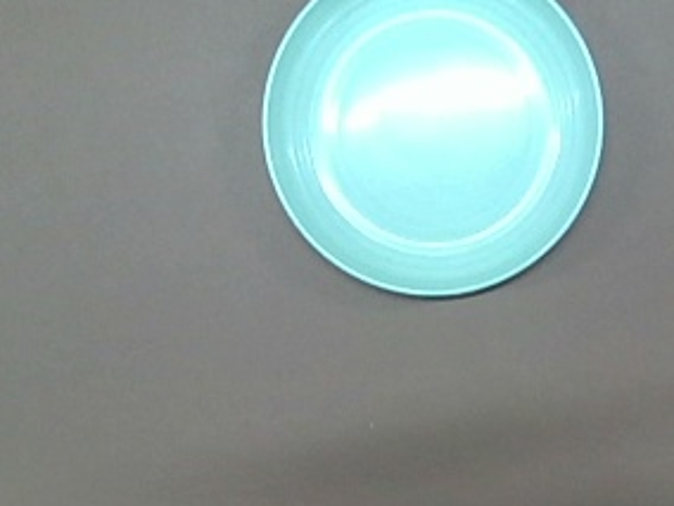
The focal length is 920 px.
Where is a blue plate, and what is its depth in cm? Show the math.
Location: (433, 115)
Opposite edges: (264, 123), (601, 123)
Size in pixels = 601 − 264 = 337 px
Physical size ≈ 19.6 cm
Distance from the camera = focal length × physical size ÷ size in pixels = 920 × 19.6 ÷ 337 = 53.5 cm
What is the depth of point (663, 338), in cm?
57.4
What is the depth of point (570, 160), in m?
0.55
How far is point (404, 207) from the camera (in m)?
0.56
